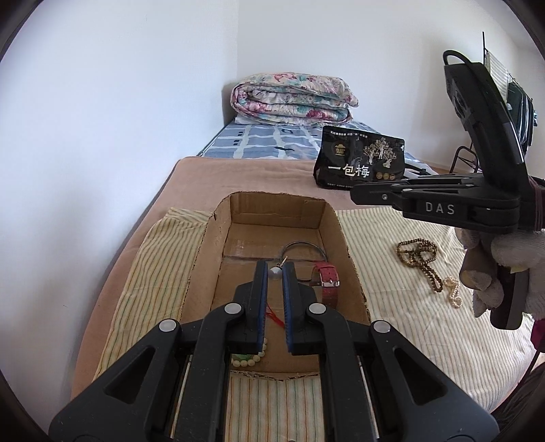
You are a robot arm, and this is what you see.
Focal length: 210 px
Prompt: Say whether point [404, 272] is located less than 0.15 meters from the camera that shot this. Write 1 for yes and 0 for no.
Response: 0

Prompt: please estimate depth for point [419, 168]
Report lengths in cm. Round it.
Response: Around 65 centimeters.

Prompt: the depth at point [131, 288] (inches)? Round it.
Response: Around 9 inches.

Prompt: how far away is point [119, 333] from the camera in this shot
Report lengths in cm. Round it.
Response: Around 18 centimeters.

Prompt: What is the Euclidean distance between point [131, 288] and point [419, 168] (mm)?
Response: Around 916 millimeters.

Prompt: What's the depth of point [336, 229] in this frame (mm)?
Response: Around 287 millimeters.

